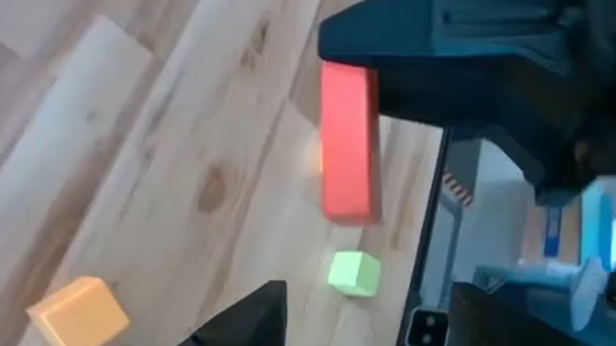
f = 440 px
**Question:** Suppose a straight sweep across the picture passes the orange block at (79,319) and then the red block at (350,84). Does it end on the right or left side?
**Answer:** right

**Question:** To stop the orange block at (79,319) from being pushed sideways into the red block at (350,84), which side of the orange block at (79,319) should a stopper go on, left or right, as the camera sees it?
**Answer:** right

**Question:** Which wording, farther from or closer to, turns 'the red block at (350,84) is ___ the lens than the orange block at (79,319)' into a correct statement?
**Answer:** closer to

